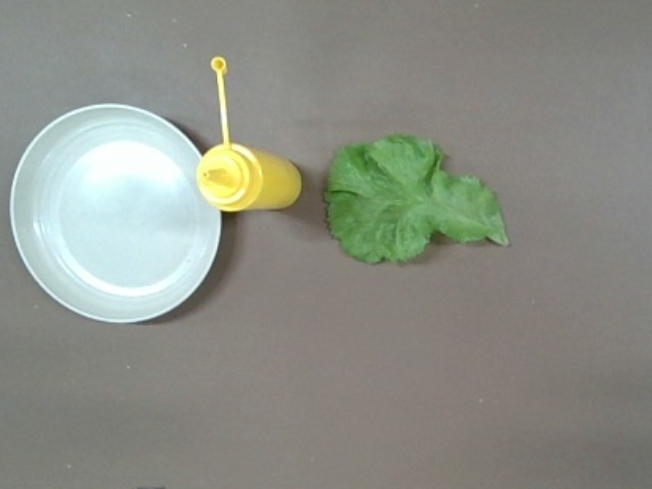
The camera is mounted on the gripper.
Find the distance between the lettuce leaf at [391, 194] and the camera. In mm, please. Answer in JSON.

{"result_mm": 555}

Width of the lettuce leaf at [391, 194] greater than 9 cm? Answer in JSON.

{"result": true}

